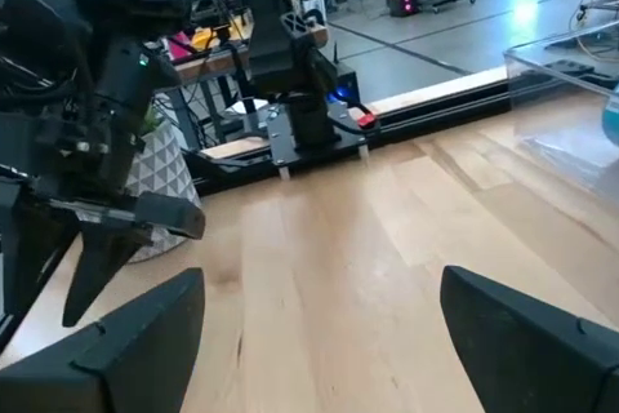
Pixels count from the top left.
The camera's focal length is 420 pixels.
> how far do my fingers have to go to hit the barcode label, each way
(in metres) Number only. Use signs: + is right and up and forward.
0.219, 0.027, 0.205
